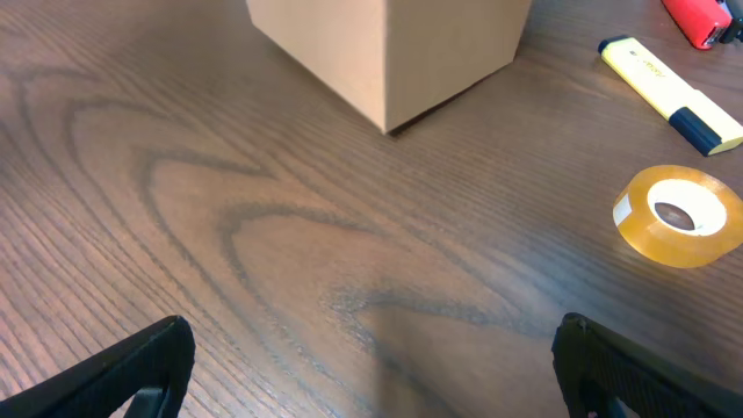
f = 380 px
Prompt: Report the distance the box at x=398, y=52 lies ahead of the fingertips along the gripper's heading.
Response: 16 centimetres or so.

Prompt: How far forward along the approach axis does the highlighter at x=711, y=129 sit relative to the gripper's fingertips?
Response: It's 16 centimetres.

Prompt: In the left-right direction, how far is the highlighter from the fingers?
Response: Close to 21 centimetres to the right.

